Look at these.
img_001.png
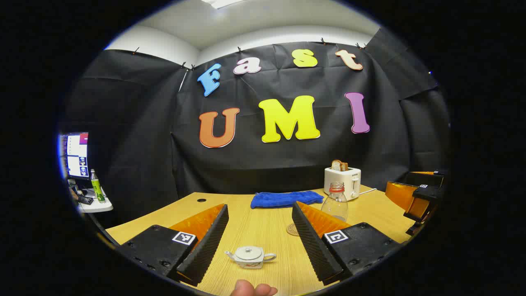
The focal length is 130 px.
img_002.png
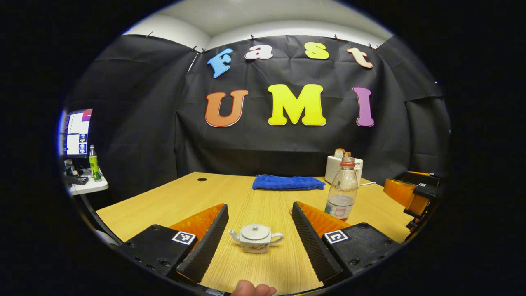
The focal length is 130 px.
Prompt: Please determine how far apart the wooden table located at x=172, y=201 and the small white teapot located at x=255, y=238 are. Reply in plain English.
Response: Best guess: 0.352 m.

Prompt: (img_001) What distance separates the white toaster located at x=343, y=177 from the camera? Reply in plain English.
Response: It's 0.461 m away.

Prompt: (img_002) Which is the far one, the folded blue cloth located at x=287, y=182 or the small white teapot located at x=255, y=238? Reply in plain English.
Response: The folded blue cloth is farther.

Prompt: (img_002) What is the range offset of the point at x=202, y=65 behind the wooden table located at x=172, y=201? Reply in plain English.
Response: Approximately 0.506 m.

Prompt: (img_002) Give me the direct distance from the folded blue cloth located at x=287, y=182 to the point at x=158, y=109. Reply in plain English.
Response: Looks like 0.962 m.

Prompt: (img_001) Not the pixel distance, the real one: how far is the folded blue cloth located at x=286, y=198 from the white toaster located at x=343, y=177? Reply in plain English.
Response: I get 0.280 m.

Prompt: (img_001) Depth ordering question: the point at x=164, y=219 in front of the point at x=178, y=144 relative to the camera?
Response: Yes.

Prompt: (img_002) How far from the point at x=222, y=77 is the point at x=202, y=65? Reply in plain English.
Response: They're about 0.308 m apart.

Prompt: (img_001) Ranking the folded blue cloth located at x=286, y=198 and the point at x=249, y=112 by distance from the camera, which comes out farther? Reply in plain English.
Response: The point at x=249, y=112 is farther.

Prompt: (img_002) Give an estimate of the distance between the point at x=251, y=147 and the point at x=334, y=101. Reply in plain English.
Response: It comes to 0.598 m.

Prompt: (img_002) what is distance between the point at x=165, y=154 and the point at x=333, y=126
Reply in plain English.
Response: Somewhere around 1.091 m.

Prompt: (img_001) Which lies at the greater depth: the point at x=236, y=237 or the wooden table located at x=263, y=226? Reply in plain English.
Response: Probably the wooden table located at x=263, y=226.

